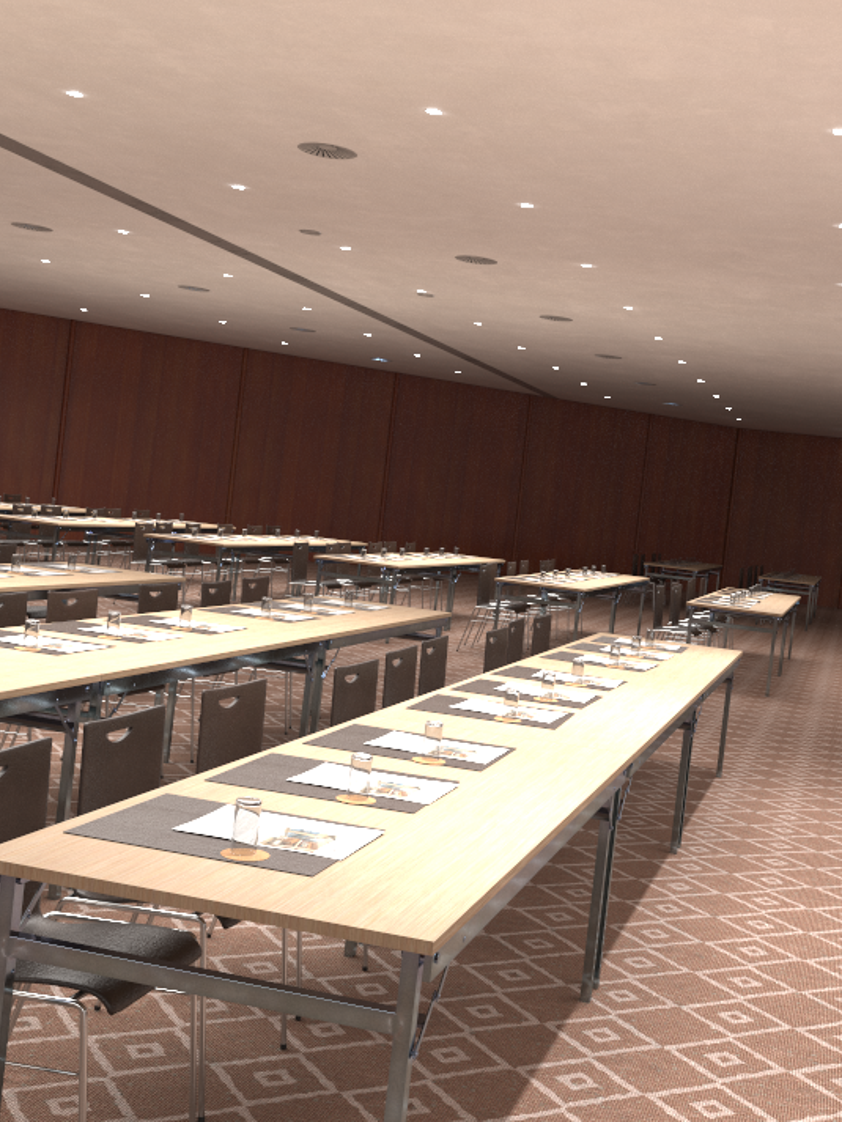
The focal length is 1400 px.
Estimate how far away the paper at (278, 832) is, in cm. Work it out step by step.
Opposite edges: (174, 827), (381, 833)
True size ≈ 46.9 cm
Size in pixels = √((381 - 174)² + (833 - 827)²) = 207 px
Depth = focal length · true size / size in pixels = 1400 · 46.9 / 207 = 317.2 cm
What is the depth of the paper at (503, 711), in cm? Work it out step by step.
Opposite edges: (454, 703), (562, 721)
True size ≈ 42.0 cm
Size in pixels = √((562 - 454)² + (721 - 703)²) = 109 px
Depth = focal length · true size / size in pixels = 1400 · 42.0 / 109 = 539.4 cm
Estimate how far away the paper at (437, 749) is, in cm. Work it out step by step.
Opposite edges: (375, 738), (500, 757)
True size ≈ 40.4 cm
Size in pixels = √((500 - 375)² + (757 - 738)²) = 126 px
Depth = focal length · true size / size in pixels = 1400 · 40.4 / 126 = 448.9 cm
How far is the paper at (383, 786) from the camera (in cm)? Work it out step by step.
Opposite edges: (302, 772), (446, 793)
True size ≈ 39.5 cm
Size in pixels = √((446 - 302)² + (793 - 772)²) = 146 px
Depth = focal length · true size / size in pixels = 1400 · 39.5 / 146 = 378.8 cm
